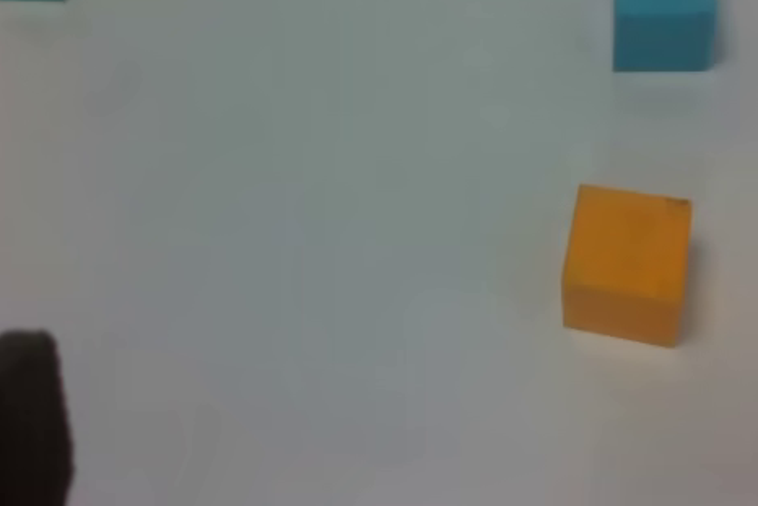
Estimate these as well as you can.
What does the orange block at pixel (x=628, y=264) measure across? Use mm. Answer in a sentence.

I'd put it at 41 millimeters.

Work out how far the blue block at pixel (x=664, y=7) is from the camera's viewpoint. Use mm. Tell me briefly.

406 millimeters.

